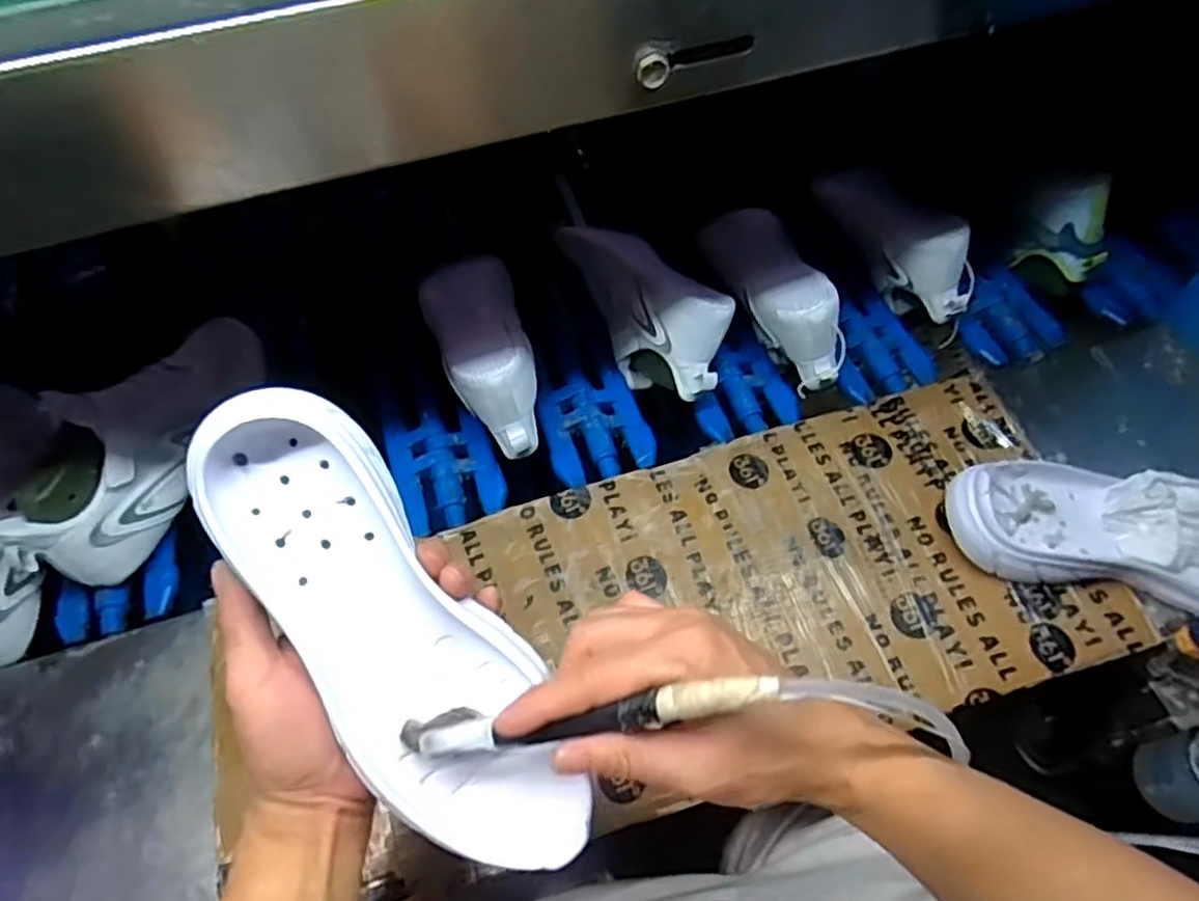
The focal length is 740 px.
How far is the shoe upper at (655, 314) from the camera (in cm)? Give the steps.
Opposite edges: (603, 229), (689, 401)
Physical size ≈ 18.0 cm
Size in pixels = √((689 − 603)² + (401 − 229)²) = 192 px
Distance = focal length × physical size / size in pixels = 740 × 18.0 / 192 = 69.4 cm
